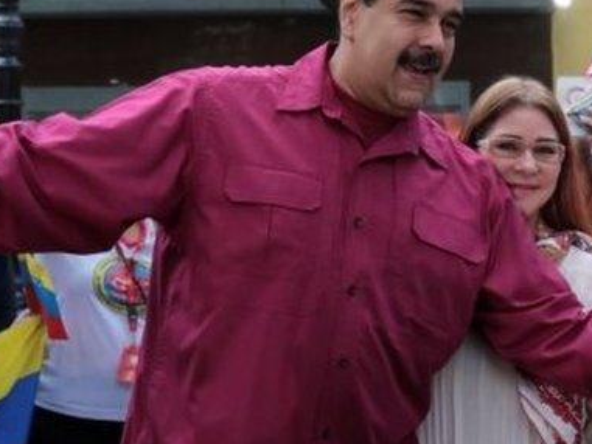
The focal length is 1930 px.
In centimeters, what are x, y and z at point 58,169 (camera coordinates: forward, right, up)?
(399, -48, 11)

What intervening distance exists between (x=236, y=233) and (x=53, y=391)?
273 centimetres

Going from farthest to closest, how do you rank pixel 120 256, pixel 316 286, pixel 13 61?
pixel 13 61
pixel 120 256
pixel 316 286

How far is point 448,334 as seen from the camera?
13.7 ft

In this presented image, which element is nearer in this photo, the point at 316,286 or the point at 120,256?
the point at 316,286

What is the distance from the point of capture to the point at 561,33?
22137mm

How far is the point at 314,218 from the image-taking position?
13.1 feet

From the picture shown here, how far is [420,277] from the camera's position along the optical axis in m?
4.09

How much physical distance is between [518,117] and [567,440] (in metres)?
0.89

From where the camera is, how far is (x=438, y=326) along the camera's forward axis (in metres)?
4.14

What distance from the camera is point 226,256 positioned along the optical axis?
13.1ft

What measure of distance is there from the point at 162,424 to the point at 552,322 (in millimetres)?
901

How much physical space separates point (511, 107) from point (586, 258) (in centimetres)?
43

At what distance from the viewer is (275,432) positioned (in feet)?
12.9

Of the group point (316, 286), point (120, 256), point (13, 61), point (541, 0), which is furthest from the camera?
point (541, 0)

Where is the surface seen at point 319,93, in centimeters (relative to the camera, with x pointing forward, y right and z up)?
(413, 5, 27)

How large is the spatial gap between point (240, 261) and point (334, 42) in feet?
2.17

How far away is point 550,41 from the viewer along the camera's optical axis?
22132 mm

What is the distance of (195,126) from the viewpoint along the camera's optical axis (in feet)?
13.4

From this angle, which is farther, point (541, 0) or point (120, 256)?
point (541, 0)

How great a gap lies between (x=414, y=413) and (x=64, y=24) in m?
19.3

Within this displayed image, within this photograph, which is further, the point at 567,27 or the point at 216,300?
the point at 567,27

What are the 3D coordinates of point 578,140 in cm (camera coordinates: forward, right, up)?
(568, 84, 24)
